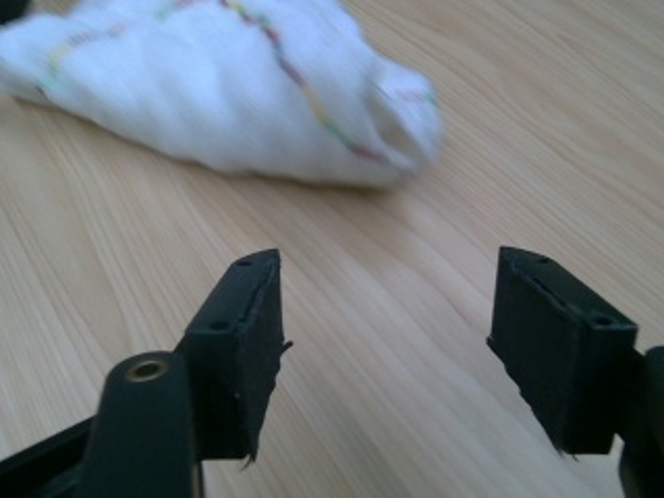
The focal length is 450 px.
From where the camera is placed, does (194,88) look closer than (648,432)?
No

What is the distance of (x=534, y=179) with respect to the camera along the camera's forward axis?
211 millimetres

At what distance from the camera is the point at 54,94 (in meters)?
0.202

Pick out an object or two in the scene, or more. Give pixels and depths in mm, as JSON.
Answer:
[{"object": "cloth", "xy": [225, 88], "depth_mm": 173}]

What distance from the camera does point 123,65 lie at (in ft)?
0.621

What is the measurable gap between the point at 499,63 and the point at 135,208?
210mm

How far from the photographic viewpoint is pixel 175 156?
0.662 feet

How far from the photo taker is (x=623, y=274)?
185 mm

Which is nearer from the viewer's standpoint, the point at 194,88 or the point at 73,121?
the point at 194,88

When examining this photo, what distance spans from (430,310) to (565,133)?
13.1 cm

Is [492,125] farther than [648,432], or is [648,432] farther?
[492,125]

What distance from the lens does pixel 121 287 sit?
0.172m

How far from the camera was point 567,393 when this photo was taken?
2.84 inches

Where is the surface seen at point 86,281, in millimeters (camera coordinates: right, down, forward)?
(-92, 12, 173)

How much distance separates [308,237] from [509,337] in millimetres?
108

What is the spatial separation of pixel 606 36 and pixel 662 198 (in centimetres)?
13.2

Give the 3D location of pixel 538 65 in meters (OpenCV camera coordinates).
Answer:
(0.121, -0.108, 0.257)

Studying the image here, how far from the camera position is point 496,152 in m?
0.218
